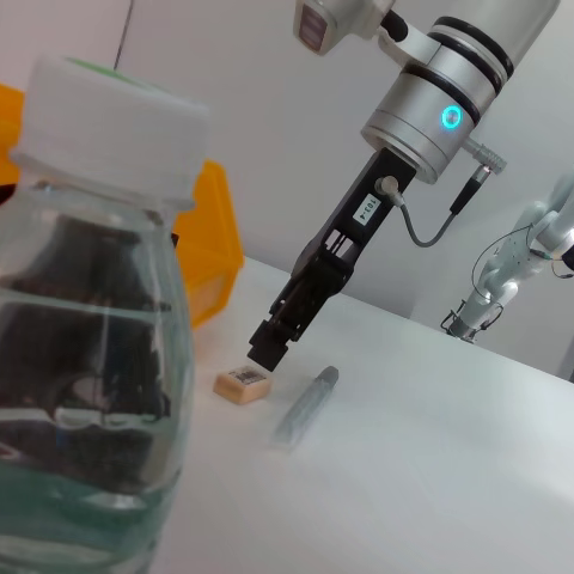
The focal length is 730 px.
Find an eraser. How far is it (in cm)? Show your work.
Position in the image: (240, 383)
Opposite edges: (217, 394), (268, 377)
Size in the image = sqrt((268 - 217)**2 + (394 - 377)**2) = 54 px
Physical size ~ 3.4 cm
Distance from the camera = focal length * physical size / size in the image = 730 * 3.4 / 54 = 46.0 cm
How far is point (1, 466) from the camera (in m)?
0.122
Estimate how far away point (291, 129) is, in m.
0.796
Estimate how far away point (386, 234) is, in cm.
80.9
